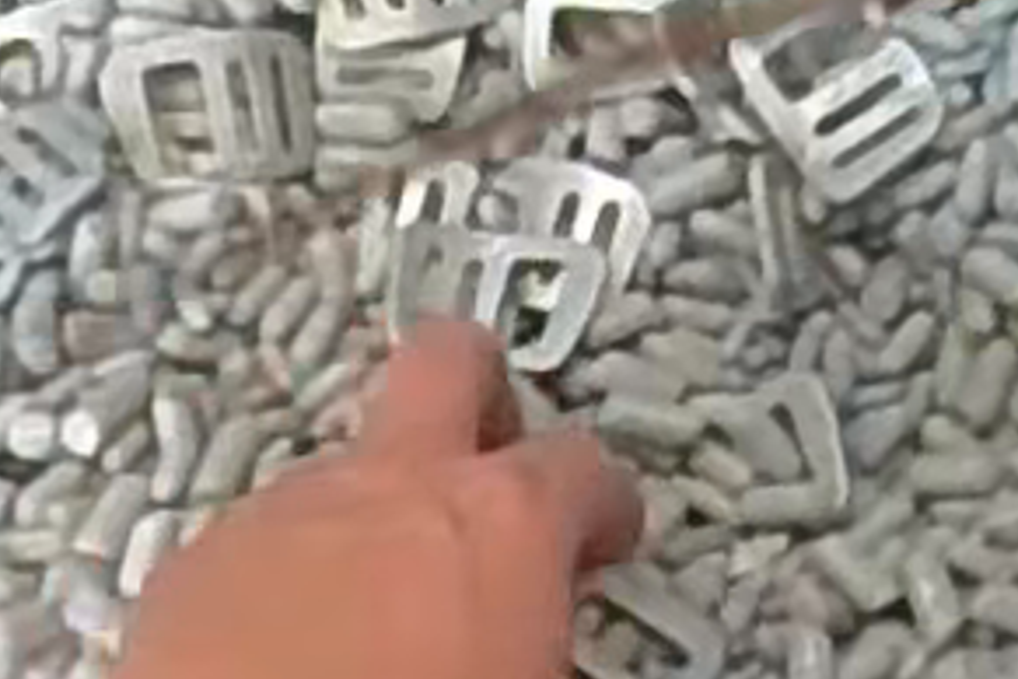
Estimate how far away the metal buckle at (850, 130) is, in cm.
49.9
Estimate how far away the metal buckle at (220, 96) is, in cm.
52.6
